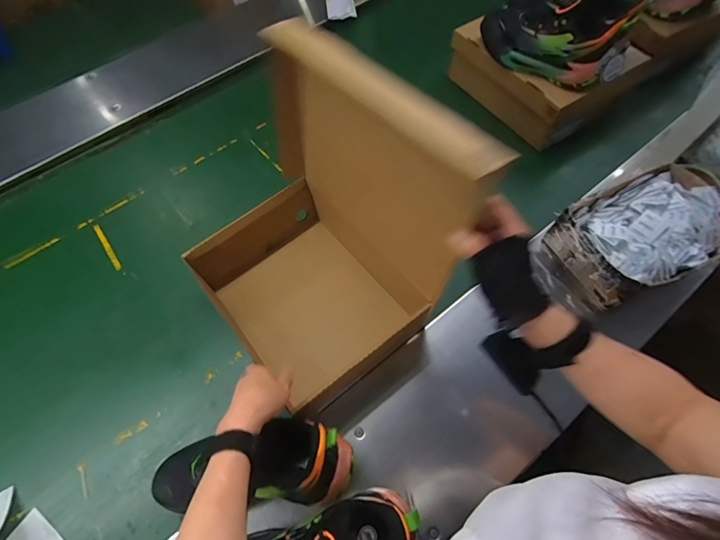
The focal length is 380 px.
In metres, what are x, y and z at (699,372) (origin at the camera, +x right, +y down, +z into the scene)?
(1.120, 0.338, 1.283)

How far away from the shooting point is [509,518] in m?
0.28

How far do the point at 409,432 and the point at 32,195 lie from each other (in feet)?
3.03

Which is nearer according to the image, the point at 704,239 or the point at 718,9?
the point at 704,239

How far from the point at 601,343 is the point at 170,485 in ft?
1.76

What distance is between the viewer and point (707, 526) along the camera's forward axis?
0.19 meters

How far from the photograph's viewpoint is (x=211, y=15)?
2059 mm

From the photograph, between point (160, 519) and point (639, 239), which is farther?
point (639, 239)

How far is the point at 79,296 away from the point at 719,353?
171.3cm

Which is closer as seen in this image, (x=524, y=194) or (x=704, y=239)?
(x=704, y=239)

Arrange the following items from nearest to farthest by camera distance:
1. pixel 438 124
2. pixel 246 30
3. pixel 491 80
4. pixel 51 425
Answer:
1. pixel 438 124
2. pixel 51 425
3. pixel 491 80
4. pixel 246 30

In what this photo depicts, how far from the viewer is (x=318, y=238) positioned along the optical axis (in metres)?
0.82

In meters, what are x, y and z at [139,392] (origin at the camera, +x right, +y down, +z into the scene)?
(-0.362, 0.201, 0.616)

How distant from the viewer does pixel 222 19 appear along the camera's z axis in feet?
6.82

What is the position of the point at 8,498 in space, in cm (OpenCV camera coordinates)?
(-51.0, 33.2, 54.1)

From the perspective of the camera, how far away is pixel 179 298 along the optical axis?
689 millimetres

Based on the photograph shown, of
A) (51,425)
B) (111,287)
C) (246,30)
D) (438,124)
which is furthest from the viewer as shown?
(246,30)

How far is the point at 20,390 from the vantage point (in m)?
0.62

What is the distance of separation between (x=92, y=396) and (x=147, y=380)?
0.298 feet

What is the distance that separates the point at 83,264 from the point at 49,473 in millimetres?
359

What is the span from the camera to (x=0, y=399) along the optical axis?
24.30 inches

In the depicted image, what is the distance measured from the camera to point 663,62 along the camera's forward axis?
96.5cm

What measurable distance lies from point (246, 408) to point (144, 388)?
340 millimetres
